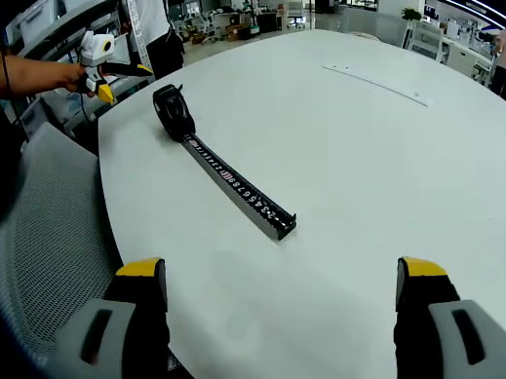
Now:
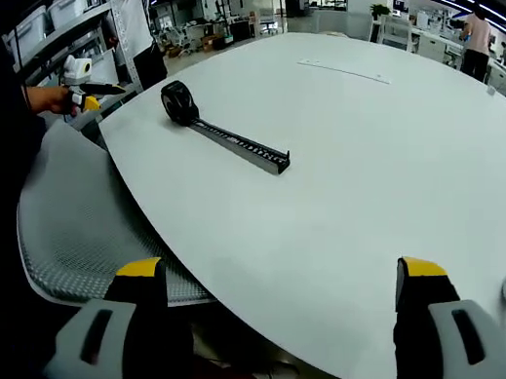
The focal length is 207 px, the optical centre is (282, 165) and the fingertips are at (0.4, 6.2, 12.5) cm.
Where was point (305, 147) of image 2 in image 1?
[314, 191]
